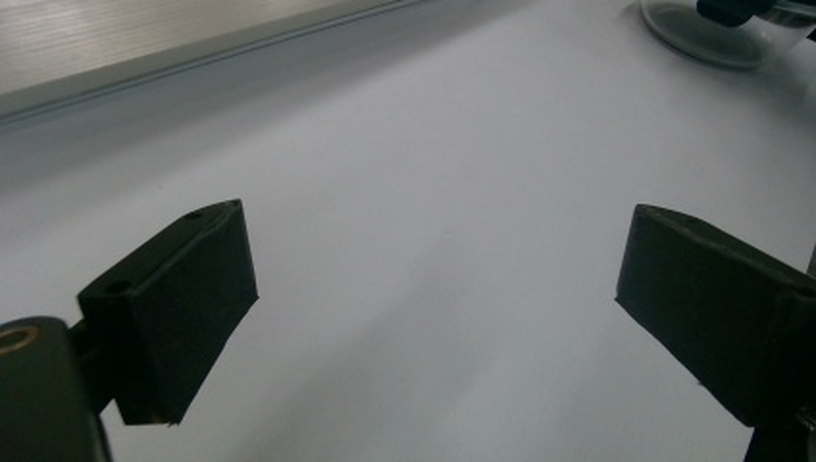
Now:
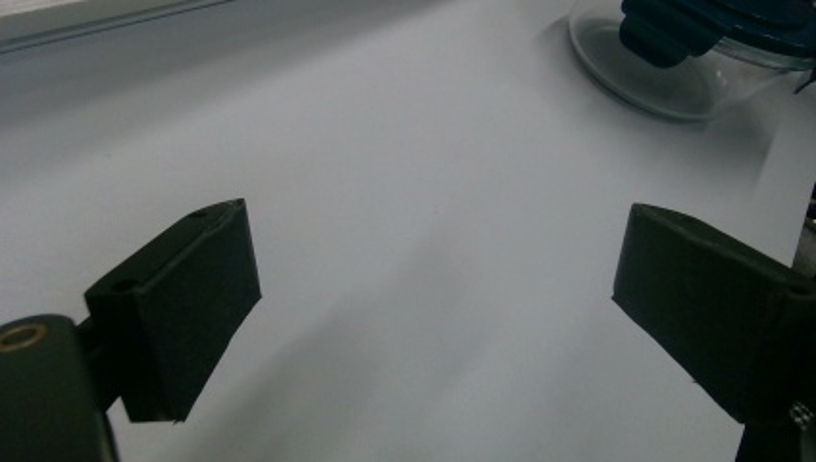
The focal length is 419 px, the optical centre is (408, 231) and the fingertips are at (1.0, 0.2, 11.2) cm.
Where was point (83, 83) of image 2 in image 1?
[133, 128]
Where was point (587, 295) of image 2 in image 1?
[603, 306]
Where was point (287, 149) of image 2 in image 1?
[305, 179]
